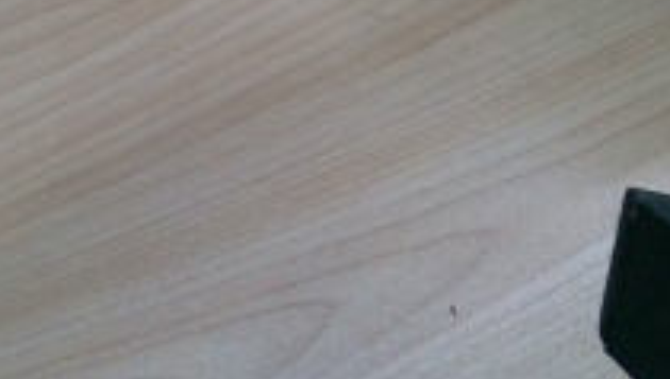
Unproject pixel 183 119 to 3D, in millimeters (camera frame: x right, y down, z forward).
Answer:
(-41, -19, 182)

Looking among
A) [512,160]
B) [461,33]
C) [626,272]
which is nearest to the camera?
[626,272]

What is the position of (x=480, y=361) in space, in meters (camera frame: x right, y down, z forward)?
(0.029, 0.035, 0.150)

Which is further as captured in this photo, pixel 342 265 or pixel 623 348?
pixel 342 265

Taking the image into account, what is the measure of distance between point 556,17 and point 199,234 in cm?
11.1

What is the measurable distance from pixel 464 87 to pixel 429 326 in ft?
0.212

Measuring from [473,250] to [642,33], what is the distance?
77mm

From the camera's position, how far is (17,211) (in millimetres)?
168

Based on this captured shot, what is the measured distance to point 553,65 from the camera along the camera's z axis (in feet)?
0.618

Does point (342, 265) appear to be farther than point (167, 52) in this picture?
No

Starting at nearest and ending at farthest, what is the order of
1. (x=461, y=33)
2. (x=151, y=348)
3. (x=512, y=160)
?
(x=151, y=348), (x=512, y=160), (x=461, y=33)

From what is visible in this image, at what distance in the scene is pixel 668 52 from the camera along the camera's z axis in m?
0.189

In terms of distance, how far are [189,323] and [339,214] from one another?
0.143ft

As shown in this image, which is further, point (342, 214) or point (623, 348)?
point (342, 214)

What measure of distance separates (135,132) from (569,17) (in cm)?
11.9

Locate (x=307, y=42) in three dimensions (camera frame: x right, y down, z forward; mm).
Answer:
(-8, -41, 194)

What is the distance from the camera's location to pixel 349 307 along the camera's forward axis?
15.6cm

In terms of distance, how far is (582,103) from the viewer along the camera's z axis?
0.597ft

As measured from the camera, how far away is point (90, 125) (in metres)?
0.181

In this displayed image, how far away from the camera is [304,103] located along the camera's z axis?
0.604 ft

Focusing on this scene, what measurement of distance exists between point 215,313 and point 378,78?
76 millimetres

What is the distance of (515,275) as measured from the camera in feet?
0.525

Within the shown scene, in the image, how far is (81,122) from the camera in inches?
7.18
